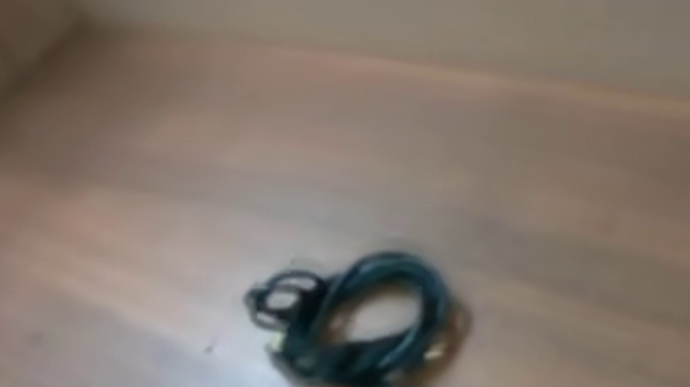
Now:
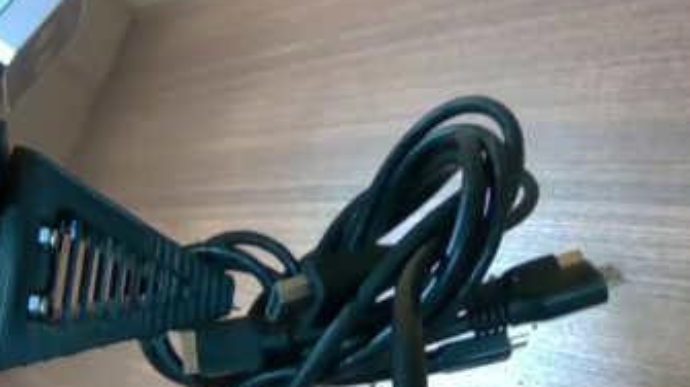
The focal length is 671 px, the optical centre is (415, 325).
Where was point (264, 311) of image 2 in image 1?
moved
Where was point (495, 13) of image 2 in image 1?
[391, 119]
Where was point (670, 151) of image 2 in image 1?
[483, 237]
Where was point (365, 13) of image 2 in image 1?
[293, 89]
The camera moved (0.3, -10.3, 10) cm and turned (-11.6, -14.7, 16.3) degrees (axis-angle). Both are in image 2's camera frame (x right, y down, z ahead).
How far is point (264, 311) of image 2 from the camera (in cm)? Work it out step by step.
Match in image 1: it moved, so can't triangulate
Estimated depth ≈ 22.1 cm
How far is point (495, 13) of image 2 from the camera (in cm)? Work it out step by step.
Match in image 1: (391, 119)
Lens distortion: small
Corrected for the turn = (391, 119) rotated by (11.6, 14.7, -16.3) degrees = (485, -53)
Disparity in y = -53 - 13 = -66 px
Pixels from centre = -53 - 325 = -378 px
Depth = (focal length × move down - pixels from centre × move ahead) / disparity = (671 × (-10.3) - (-378) × 10) / (-66) = (-6911.3 - (-3780)) / (-66) = -3131.3 / (-66) = 47.4 cm
